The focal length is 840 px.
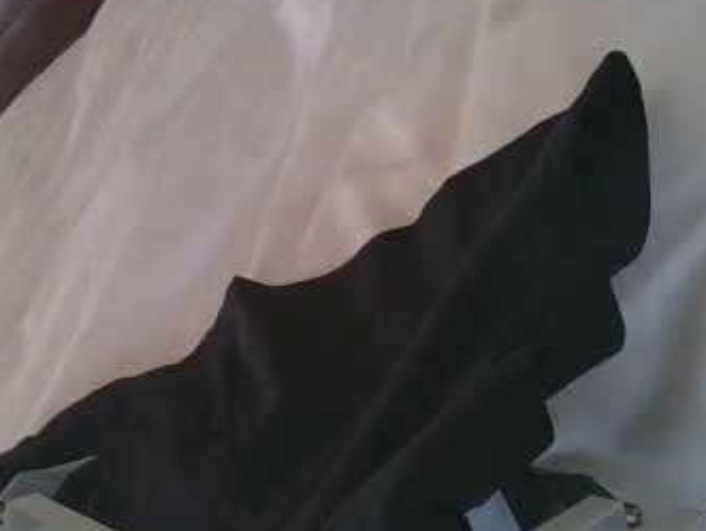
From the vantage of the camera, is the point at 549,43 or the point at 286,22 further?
the point at 286,22

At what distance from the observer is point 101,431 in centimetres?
38.7

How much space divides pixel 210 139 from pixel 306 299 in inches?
9.39

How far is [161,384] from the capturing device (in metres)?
0.387

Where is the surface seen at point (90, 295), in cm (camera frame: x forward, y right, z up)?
(52.4, -16.9, -1.9)

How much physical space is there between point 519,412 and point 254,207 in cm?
27.2

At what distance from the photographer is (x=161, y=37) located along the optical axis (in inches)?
32.96

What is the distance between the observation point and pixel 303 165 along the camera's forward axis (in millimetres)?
438

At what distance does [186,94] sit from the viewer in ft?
2.056

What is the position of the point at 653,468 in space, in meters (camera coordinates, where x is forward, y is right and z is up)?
(0.199, 0.069, -0.047)

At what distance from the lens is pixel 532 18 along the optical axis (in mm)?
309

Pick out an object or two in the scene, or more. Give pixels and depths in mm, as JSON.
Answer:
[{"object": "crumpled black sleeve", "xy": [440, 320], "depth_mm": 246}]

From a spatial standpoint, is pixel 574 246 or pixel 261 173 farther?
pixel 261 173

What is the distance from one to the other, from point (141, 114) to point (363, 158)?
1.202 ft

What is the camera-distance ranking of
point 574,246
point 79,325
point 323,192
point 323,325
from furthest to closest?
point 79,325, point 323,192, point 323,325, point 574,246

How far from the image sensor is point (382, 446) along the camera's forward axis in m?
0.246

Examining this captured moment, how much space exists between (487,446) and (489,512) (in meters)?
0.018

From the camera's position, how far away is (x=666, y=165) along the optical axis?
239 millimetres
